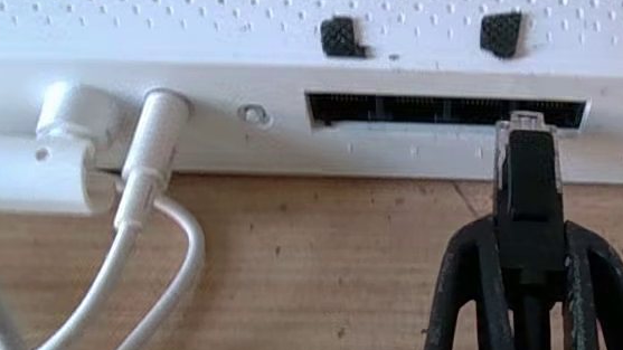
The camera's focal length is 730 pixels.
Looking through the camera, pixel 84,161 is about 0.143 m away.
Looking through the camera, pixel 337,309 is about 0.146 m away.
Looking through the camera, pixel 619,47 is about 0.132 m away.
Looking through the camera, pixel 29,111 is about 0.164 m away.
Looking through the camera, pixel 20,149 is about 0.145 m away.
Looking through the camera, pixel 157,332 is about 0.150 m away.
